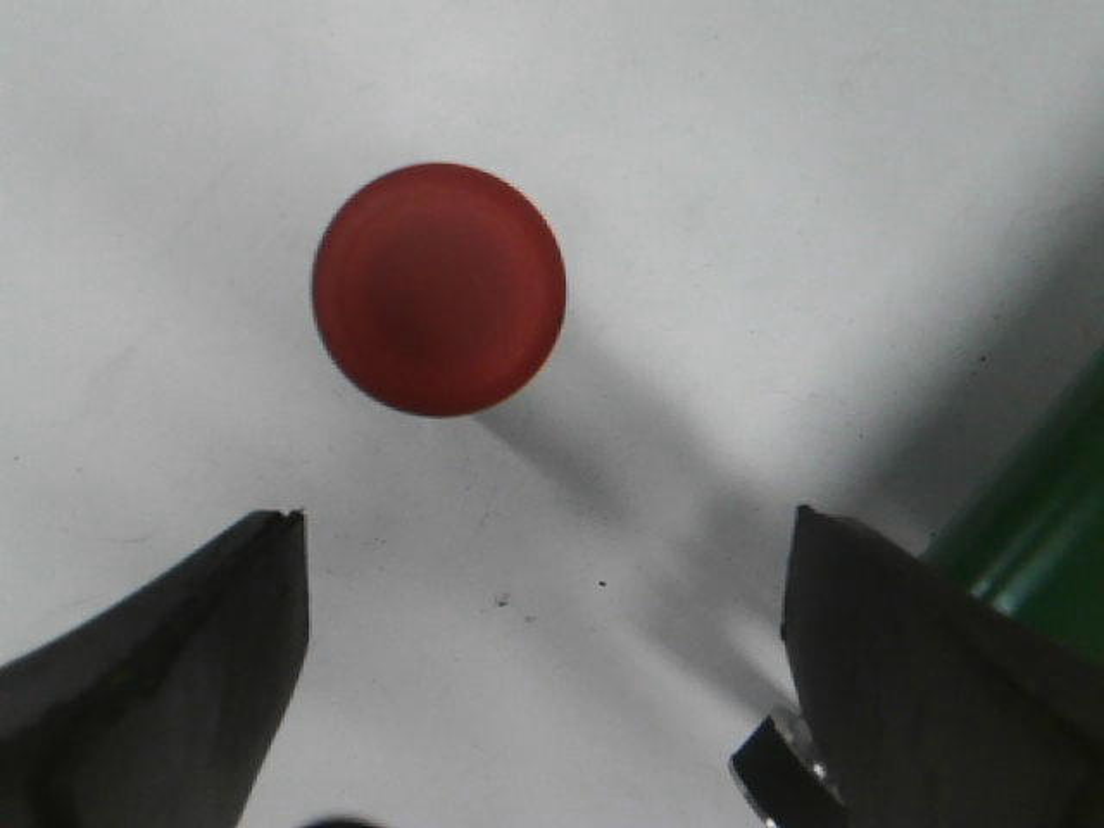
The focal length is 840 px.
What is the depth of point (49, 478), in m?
0.197
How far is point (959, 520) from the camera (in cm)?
15.7
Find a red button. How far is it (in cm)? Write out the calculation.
Pixel: (439, 268)
Edges: (314, 289), (564, 289)
Apparent size = 564 - 314 = 250 px
Physical size ≈ 3.7 cm
Distance from the camera = focal length × physical size / apparent size = 840 × 3.7 / 250 = 12.4 cm
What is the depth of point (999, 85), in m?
0.207
